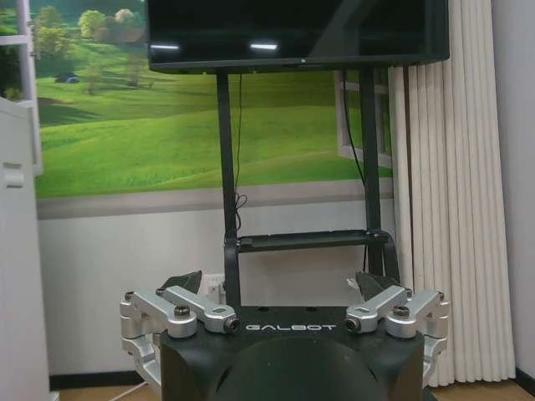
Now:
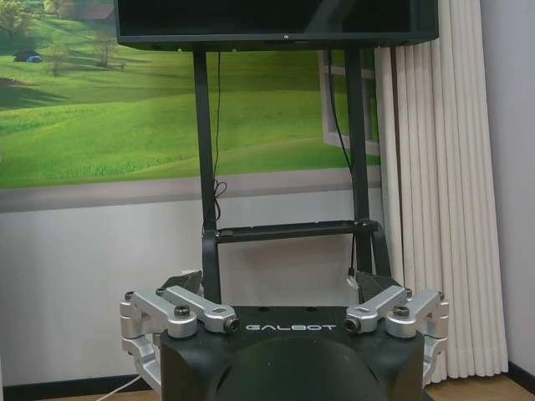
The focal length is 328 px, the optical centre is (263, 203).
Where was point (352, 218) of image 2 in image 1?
[364, 228]
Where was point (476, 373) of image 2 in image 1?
[483, 378]
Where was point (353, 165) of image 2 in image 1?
[365, 177]
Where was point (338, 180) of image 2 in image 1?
[351, 191]
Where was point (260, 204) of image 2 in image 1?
[277, 213]
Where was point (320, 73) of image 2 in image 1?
[336, 90]
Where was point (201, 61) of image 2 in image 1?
[224, 82]
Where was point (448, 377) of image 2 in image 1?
[455, 381]
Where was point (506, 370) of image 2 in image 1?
[513, 376]
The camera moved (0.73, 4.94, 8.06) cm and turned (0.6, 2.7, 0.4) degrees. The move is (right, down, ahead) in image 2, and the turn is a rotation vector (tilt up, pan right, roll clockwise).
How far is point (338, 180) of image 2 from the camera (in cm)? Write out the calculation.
Match in image 1: (351, 191)
Lens distortion: small
With the camera's turn undone = (351, 191) rotated by (-0.6, -2.7, -0.4) degrees = (335, 194)
Parallax in y = 194 − 180 = 14 px
Pixels from centre = 194 − 203 = -9 px
Depth = (focal length × move down − pixels from centre × move ahead) / parallax = (328 × 4.94 − (-9) × 8.06) / 14 = (1620.32 − (-72.54)) / 14 = 1692.86 / 14 = 120.9 cm
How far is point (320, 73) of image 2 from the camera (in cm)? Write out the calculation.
Match in image 1: (336, 90)
Lens distortion: small
With the camera's turn undone = (336, 90) rotated by (-0.6, -2.7, -0.4) degrees = (319, 94)
Parallax in y = 94 − 73 = 21 px
Pixels from centre = 94 − 203 = -109 px
Depth = (focal length × move down − pixels from centre × move ahead) / parallax = (328 × 4.94 − (-109) × 8.06) / 21 = (1620.32 − (-878.54)) / 21 = 2498.86 / 21 = 119.0 cm
